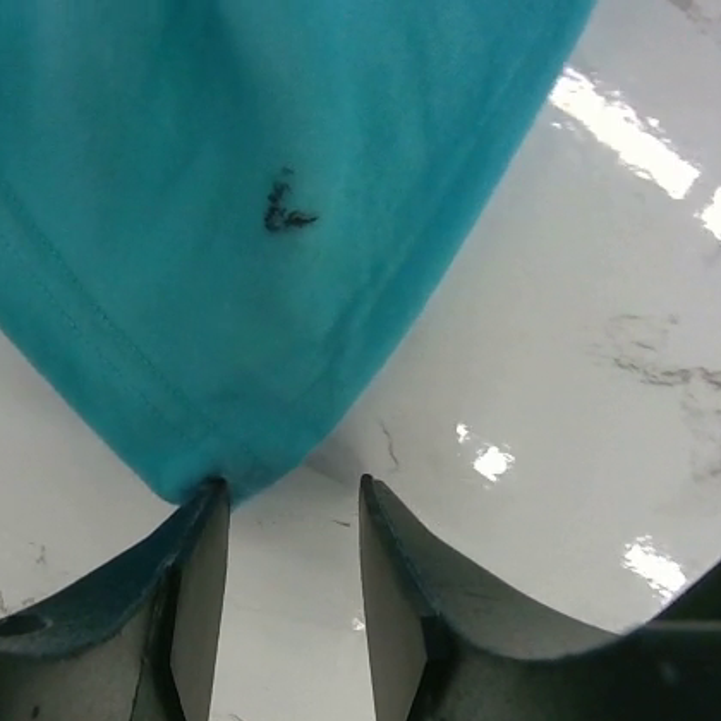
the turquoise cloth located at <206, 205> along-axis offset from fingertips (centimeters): 3.1
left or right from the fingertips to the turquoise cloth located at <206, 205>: left
